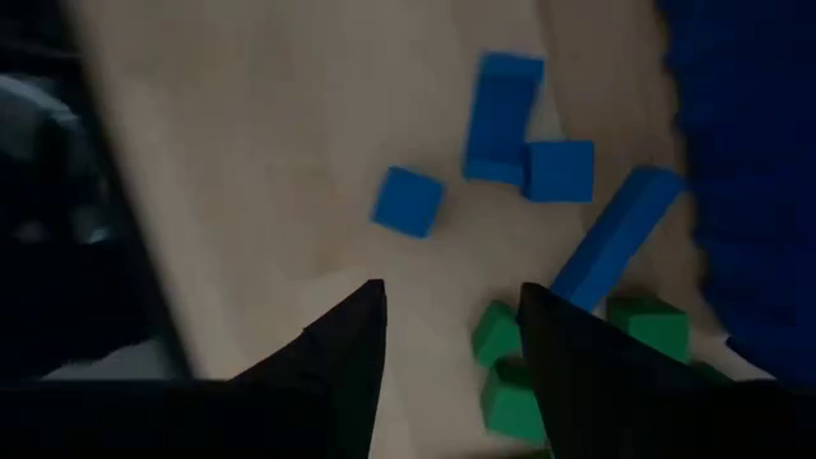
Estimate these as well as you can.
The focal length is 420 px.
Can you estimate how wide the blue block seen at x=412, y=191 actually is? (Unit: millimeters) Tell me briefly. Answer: The blue block seen at x=412, y=191 is roughly 29 millimeters across.
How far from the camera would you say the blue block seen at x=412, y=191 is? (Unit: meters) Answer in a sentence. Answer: Seen from the camera, the blue block seen at x=412, y=191 lies at a depth of 0.201 meters.
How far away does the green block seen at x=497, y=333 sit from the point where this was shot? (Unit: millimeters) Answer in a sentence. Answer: The z-distance from the camera to the green block seen at x=497, y=333 is 214 millimeters.
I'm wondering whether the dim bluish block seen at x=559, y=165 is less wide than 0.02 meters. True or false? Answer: False.
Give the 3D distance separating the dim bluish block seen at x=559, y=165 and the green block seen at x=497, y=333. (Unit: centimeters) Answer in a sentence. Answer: Between the dim bluish block seen at x=559, y=165 and the green block seen at x=497, y=333, the distance is 9.0 centimeters.
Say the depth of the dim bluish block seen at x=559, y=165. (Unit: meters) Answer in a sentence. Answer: The range from the camera to the dim bluish block seen at x=559, y=165 is 0.200 meters.
